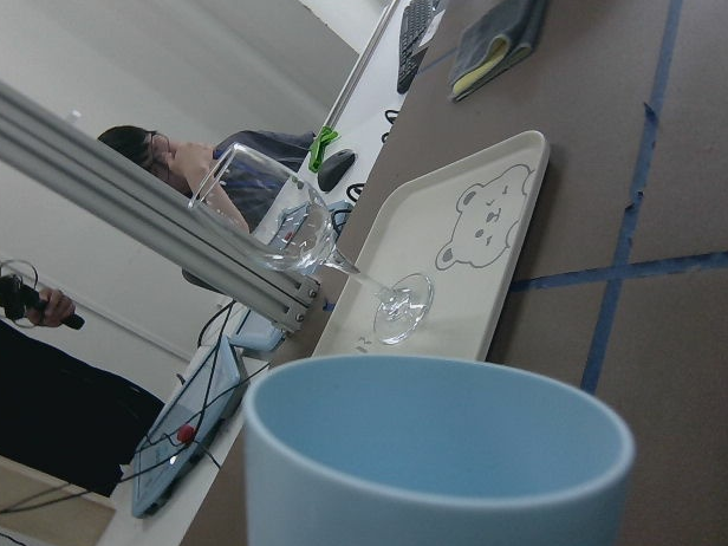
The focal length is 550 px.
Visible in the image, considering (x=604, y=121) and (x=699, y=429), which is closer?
(x=699, y=429)

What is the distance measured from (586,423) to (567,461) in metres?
0.012

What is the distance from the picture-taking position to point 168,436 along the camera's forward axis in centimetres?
97.5

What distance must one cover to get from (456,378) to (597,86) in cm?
36.8

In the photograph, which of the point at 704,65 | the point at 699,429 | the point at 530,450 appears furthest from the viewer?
the point at 704,65

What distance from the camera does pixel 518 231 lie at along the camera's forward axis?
40.2 centimetres

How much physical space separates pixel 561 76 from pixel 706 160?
0.681 ft

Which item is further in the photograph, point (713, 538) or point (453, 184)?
point (453, 184)

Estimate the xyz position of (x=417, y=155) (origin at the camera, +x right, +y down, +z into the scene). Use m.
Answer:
(0.064, -0.139, 0.653)

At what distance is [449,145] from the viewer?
0.599m

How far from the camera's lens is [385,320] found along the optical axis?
487 mm

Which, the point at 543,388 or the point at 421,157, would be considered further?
the point at 421,157

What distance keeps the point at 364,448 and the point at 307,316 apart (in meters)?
0.462

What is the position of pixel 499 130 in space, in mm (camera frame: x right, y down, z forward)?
(131, -138, 534)

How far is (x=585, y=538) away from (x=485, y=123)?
0.508m

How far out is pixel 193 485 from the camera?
33.78 inches

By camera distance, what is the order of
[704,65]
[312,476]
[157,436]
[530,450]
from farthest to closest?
1. [157,436]
2. [704,65]
3. [530,450]
4. [312,476]

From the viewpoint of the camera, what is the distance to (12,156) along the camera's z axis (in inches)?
19.50

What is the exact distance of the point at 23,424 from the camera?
1179 millimetres

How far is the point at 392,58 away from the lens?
1.329m

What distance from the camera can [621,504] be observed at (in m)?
0.119

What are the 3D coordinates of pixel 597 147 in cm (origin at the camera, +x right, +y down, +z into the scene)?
(17.1, -9.2, 40.5)

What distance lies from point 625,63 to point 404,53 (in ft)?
2.791
